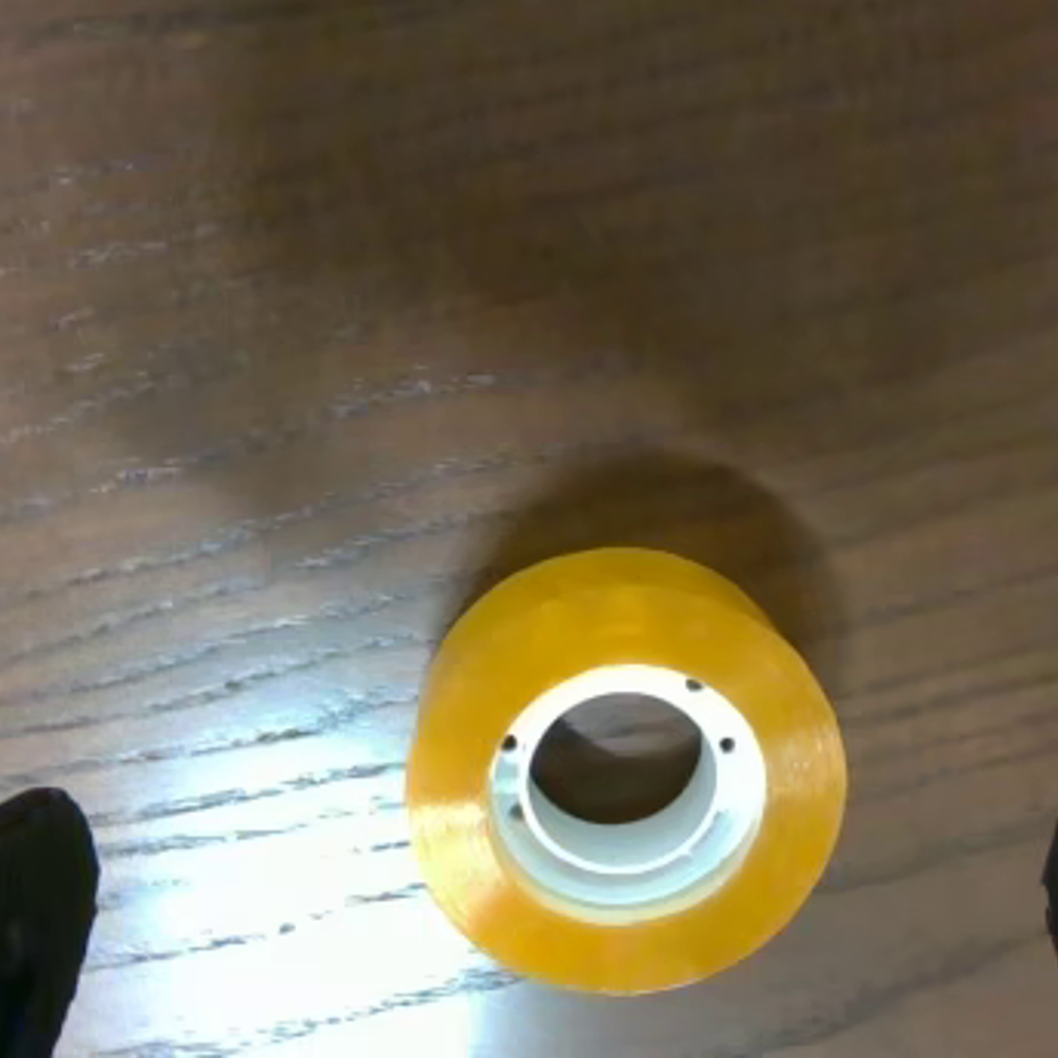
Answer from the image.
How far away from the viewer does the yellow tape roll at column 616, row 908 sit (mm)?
It's roughly 130mm from the lens.

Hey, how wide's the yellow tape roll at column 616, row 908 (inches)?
Something like 2.2in.

